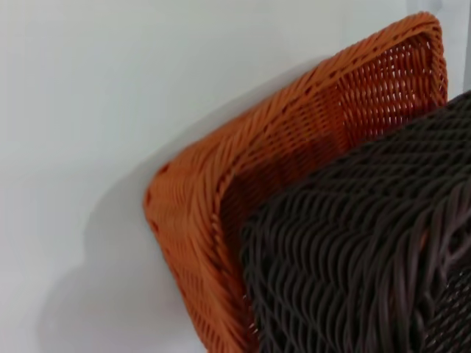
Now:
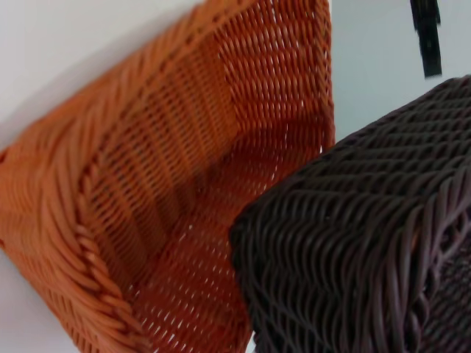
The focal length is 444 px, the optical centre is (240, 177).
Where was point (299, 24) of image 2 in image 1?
[416, 80]
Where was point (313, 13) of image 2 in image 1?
[430, 70]
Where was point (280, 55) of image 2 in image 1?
[397, 105]
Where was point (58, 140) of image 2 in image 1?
[206, 157]
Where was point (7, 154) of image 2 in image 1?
[169, 167]
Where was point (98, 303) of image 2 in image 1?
[218, 274]
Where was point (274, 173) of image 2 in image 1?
hidden
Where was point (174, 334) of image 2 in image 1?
hidden
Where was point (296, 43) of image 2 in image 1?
[413, 96]
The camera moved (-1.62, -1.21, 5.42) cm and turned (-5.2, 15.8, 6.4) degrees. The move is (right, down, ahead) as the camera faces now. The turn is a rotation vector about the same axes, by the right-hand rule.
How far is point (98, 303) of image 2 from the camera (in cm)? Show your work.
In image 1: (218, 274)
Lens distortion: small
Corrected for the turn = (218, 274) rotated by (5.2, -15.8, -6.4) degrees = (101, 245)
Shift in y = 245 - 303 = -58 px
Pixels from centre = 245 - 177 = 68 px
Depth = (focal length · move down - pixels from centre · move ahead) / shift = (444 · (-1.21) - 68 · 5.42) / (-58) = (-537.24 - 368.56) / (-58) = -905.8 / (-58) = 15.6 cm
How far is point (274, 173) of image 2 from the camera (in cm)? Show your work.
In image 1: hidden, so can't triangulate
Depth by eye ≈ 39.9 cm
